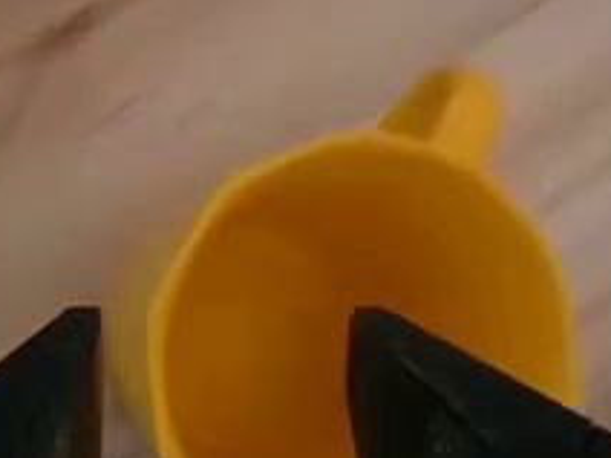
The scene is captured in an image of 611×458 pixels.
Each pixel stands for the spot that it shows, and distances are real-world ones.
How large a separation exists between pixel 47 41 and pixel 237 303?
0.302ft

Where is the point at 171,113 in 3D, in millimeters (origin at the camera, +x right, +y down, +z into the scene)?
(-40, -34, 269)

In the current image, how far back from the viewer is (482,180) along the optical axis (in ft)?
0.624

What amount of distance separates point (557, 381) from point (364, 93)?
0.124m

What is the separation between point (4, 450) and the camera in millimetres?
68

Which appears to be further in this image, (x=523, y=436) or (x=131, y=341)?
(x=131, y=341)

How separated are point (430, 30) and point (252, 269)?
3.87 inches

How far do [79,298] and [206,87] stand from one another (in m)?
0.072

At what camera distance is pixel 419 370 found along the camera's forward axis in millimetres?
90

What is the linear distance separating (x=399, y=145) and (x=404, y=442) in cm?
10.5

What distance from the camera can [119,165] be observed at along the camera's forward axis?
263mm

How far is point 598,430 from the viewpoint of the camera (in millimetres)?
80

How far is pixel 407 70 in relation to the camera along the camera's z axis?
0.297m

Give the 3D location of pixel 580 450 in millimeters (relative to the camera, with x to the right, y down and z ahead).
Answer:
(20, 17, 75)

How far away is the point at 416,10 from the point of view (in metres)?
0.299

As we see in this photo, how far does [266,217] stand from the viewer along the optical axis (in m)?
0.254

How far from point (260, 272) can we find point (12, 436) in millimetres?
194

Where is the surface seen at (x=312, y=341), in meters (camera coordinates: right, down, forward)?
(0.001, 0.032, 0.269)

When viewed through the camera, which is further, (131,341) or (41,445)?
(131,341)

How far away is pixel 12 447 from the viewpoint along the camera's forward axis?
68 mm
